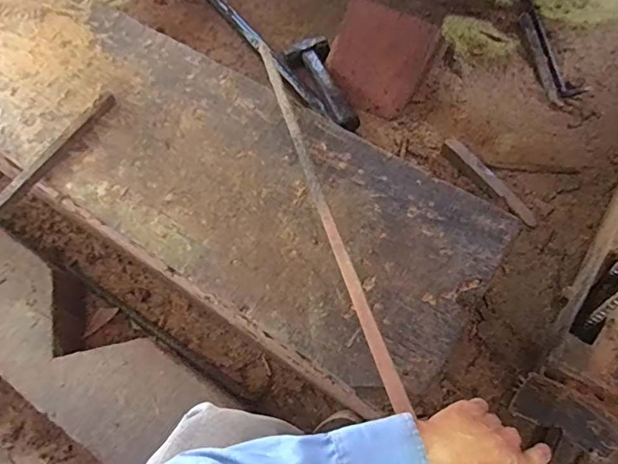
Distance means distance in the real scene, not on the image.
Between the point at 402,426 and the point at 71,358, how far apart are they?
68.3 cm

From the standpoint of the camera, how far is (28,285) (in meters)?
0.922

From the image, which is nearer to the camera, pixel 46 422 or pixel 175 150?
pixel 175 150

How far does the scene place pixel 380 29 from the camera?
1124mm

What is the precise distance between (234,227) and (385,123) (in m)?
0.554

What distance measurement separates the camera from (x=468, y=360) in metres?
0.824

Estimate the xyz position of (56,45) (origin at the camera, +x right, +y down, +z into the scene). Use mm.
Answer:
(-408, -301, 914)

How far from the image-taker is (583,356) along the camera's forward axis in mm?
677

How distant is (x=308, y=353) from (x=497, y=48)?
94.3cm

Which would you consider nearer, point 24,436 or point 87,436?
point 87,436

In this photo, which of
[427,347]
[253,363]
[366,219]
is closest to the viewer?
[427,347]

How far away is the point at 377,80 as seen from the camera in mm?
1135

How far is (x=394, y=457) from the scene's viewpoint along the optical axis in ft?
1.013

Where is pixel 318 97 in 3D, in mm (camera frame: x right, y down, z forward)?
(27, -293, 1147)

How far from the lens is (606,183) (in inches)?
38.60

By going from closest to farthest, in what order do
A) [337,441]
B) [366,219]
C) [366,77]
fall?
[337,441], [366,219], [366,77]

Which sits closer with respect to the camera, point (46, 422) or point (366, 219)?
point (366, 219)

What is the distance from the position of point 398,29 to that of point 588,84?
452mm

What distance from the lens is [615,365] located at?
670 mm

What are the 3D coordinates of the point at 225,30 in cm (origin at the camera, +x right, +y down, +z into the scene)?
(-19.7, -48.8, 132.1)

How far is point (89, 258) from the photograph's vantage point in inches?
40.67

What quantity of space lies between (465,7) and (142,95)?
841mm

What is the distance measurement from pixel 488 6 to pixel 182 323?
1041mm
